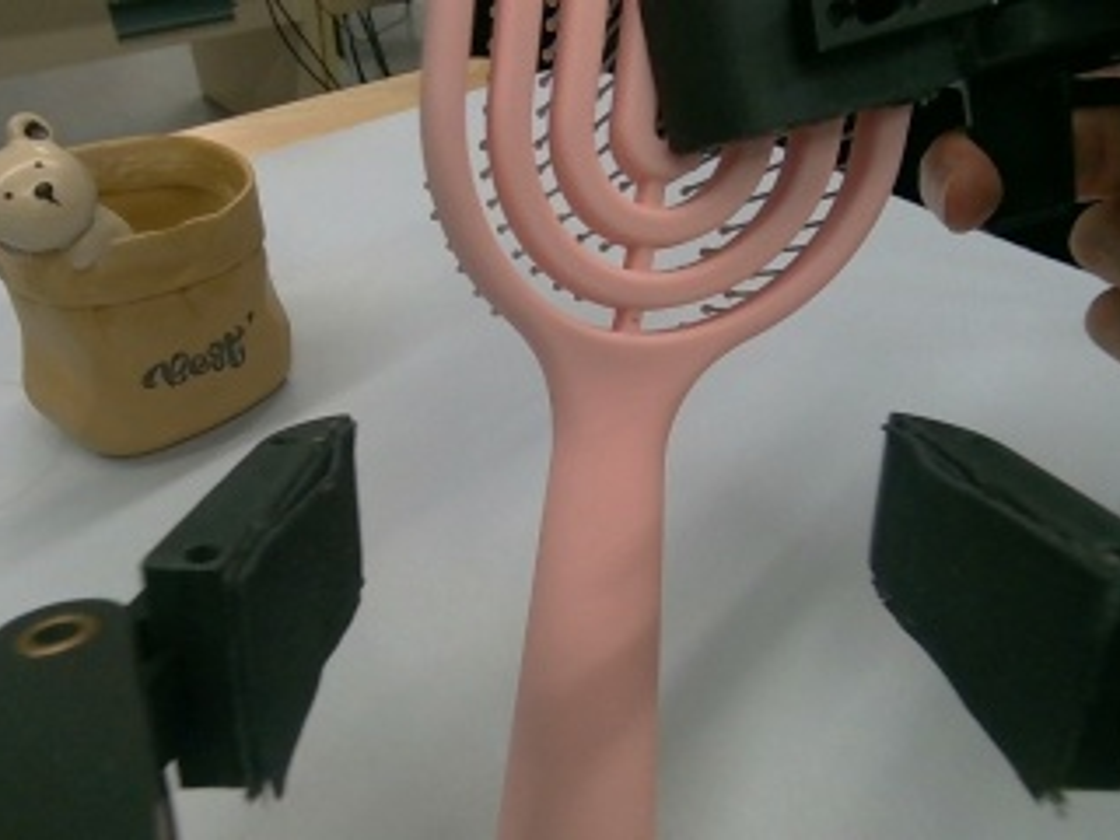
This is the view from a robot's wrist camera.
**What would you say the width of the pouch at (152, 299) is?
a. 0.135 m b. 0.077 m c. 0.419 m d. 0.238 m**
b. 0.077 m

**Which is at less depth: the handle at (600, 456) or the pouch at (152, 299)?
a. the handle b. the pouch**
a. the handle

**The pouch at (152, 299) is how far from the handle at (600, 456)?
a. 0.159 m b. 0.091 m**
a. 0.159 m

